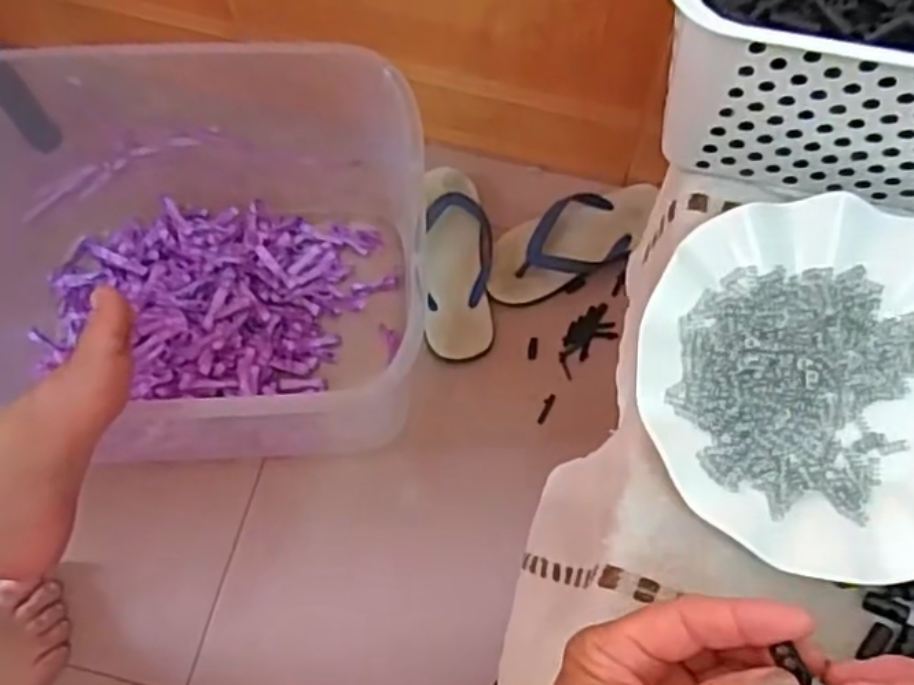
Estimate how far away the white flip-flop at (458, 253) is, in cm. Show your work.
Endpoints: (454, 168), (458, 362)
True span: about 22.4 cm
Span in the image = sqrt((458 - 454)^2 + (362 - 168)^2) = 194 px
Focal length: about 830 px
Depth = focal length * true span / span in the image = 830 * 22.4 / 194 = 95.8 cm
